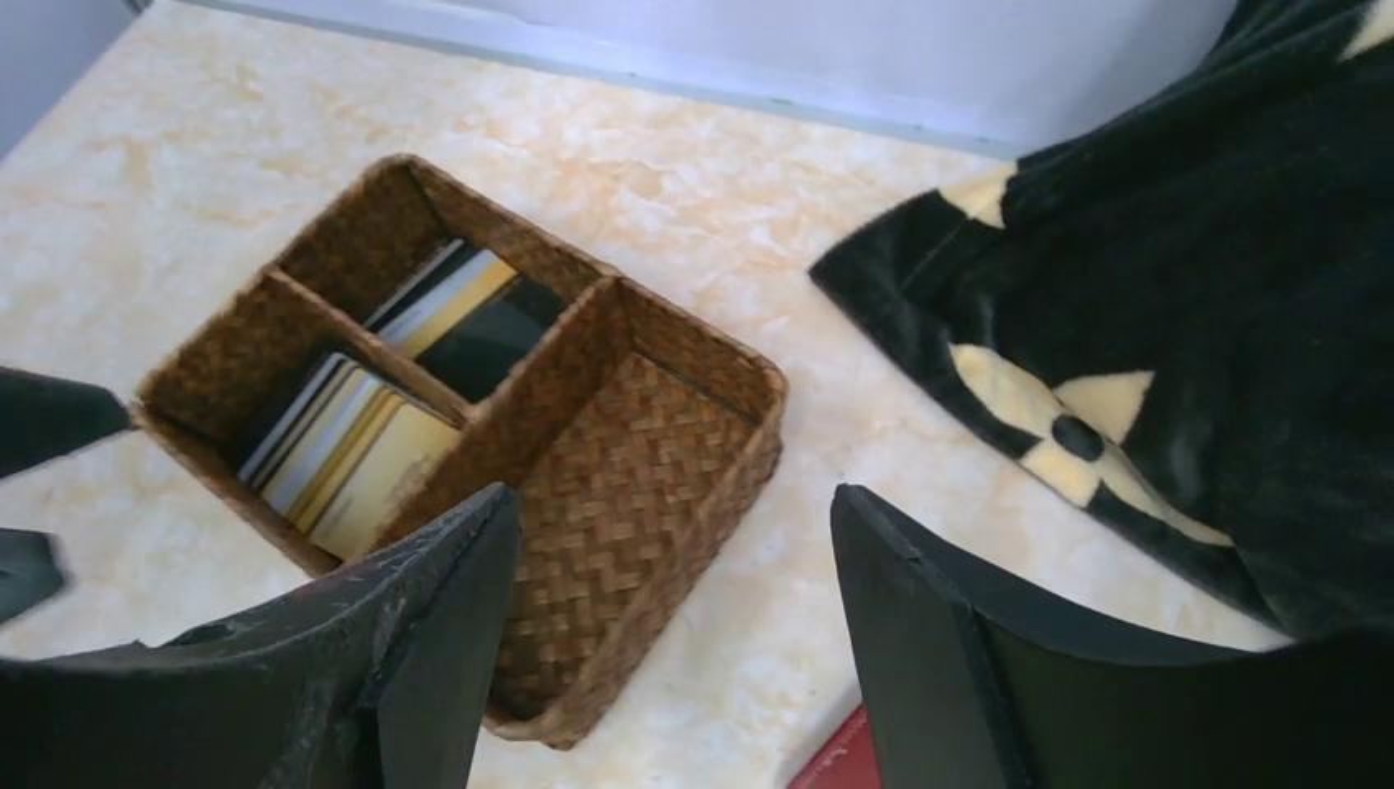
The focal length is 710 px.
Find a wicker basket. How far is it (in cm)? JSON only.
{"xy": [622, 428], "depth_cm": 39.4}
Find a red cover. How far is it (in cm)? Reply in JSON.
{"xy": [849, 756], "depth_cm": 30.2}
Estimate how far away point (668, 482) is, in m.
0.380
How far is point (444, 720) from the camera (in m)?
0.103
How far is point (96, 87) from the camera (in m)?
0.541
